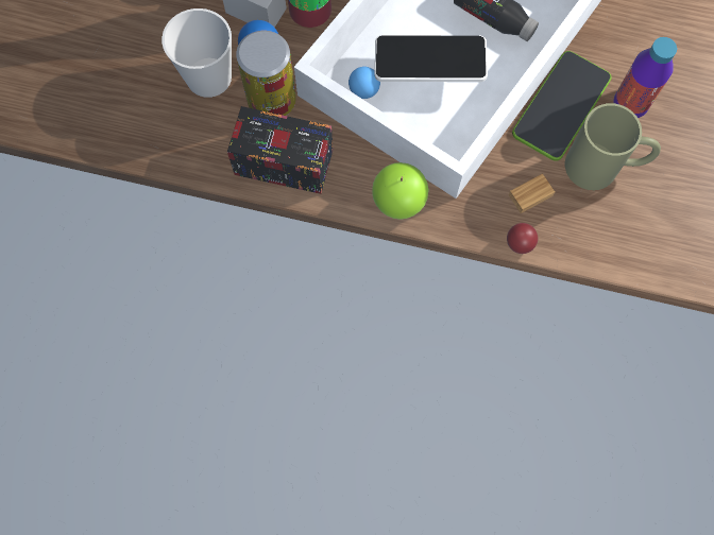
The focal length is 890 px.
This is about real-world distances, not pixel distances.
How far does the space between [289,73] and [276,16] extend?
155 millimetres

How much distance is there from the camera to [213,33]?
3.870 feet

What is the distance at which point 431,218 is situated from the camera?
3.808 ft

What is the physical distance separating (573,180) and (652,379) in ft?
2.809

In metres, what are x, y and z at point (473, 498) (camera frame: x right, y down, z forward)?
(0.237, 0.470, 1.799)

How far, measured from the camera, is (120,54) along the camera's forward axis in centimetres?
123.4

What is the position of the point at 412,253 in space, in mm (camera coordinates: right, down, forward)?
(123, -32, 1961)

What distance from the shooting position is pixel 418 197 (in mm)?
1110

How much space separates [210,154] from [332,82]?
0.191 m

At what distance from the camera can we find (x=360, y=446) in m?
1.831

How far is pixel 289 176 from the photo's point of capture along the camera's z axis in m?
1.139

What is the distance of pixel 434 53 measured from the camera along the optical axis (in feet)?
3.876

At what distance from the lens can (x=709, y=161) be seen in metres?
1.186

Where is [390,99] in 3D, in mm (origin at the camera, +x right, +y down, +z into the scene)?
(46, -230, 1211)

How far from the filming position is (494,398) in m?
1.861

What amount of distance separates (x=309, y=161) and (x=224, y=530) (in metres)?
0.964

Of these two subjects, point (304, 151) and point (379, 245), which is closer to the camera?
point (304, 151)

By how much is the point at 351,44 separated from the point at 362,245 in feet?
2.552

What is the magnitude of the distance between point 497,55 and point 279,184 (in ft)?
1.168
